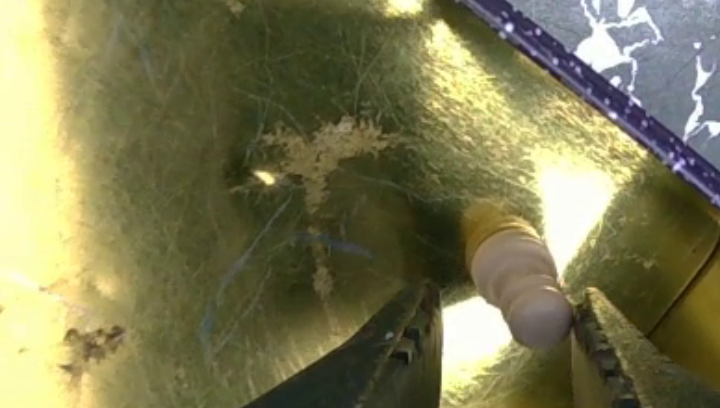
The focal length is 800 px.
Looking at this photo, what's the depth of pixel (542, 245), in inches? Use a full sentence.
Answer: From where the picture was taken, pixel (542, 245) is about 6 inches away.
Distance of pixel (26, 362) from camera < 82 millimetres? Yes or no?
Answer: no
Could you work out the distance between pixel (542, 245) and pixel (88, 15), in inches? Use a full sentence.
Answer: The actual distance between pixel (542, 245) and pixel (88, 15) is close to 3 inches.
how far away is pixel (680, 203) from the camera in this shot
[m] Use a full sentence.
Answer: Pixel (680, 203) has a depth from the camera of 0.16 metres.
